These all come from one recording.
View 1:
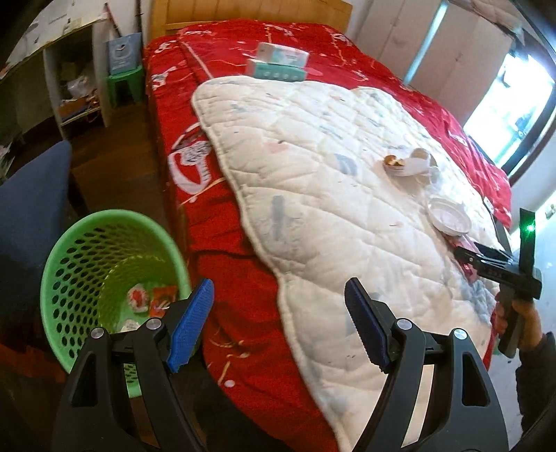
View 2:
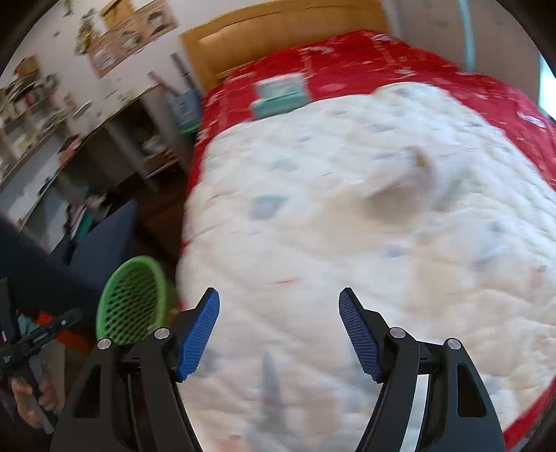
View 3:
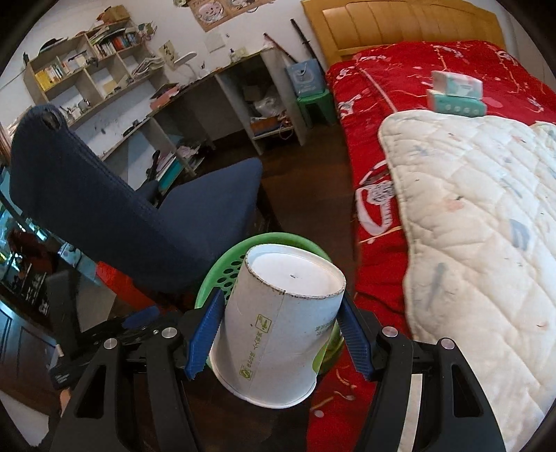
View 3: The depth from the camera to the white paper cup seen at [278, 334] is 8.6 cm.
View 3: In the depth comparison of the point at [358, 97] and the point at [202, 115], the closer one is the point at [358, 97].
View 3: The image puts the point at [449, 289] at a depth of 14.5 cm.
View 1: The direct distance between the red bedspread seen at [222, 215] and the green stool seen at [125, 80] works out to 154.7 cm.
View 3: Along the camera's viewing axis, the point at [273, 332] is 8.6 cm out.
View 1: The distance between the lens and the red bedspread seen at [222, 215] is 28.4 cm.
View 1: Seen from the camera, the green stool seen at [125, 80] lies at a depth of 93.8 cm.
